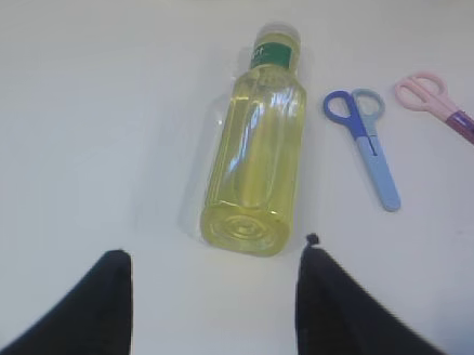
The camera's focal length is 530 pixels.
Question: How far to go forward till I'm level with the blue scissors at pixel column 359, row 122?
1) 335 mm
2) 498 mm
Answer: 1)

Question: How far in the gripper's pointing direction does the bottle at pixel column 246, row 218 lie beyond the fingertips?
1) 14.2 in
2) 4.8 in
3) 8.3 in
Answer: 3)

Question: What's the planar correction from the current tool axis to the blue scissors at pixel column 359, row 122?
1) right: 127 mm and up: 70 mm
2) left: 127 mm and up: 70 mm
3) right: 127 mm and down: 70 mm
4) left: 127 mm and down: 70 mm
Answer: 3)

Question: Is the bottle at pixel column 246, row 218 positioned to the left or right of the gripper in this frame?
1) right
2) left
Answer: 1)

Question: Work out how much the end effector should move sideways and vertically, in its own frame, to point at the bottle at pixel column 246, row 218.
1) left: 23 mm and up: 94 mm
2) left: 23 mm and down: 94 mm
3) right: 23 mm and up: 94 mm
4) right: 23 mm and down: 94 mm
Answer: 4)

